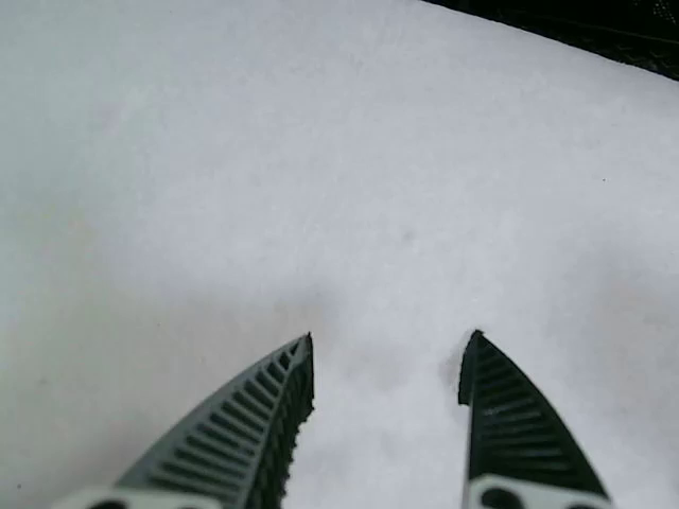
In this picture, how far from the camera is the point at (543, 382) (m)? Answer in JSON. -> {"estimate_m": 0.190}
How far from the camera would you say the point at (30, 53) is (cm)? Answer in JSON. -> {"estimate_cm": 25.1}
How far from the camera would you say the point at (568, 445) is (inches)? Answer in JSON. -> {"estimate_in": 3.3}
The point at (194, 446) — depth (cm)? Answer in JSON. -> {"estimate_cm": 8.9}
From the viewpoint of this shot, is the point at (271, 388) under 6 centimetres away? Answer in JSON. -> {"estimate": false}
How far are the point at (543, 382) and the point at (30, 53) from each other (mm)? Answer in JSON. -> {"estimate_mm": 295}
